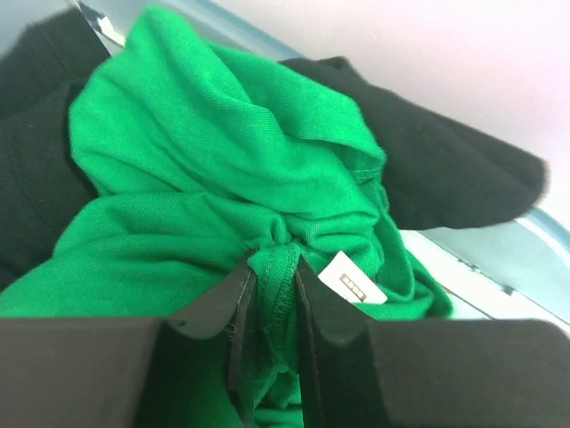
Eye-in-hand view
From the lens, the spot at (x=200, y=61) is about 5 inches away.
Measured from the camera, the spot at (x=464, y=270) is 9 inches away.
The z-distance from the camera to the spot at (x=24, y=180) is 6 inches.
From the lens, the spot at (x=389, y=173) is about 6 inches away.
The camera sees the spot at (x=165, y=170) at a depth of 6 inches.
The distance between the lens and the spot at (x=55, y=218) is 6 inches.
